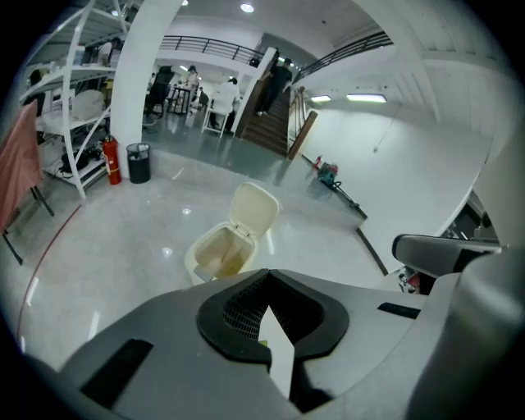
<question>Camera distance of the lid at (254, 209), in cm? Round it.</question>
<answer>around 47 centimeters</answer>
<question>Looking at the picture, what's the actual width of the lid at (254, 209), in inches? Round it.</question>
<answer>around 7 inches</answer>
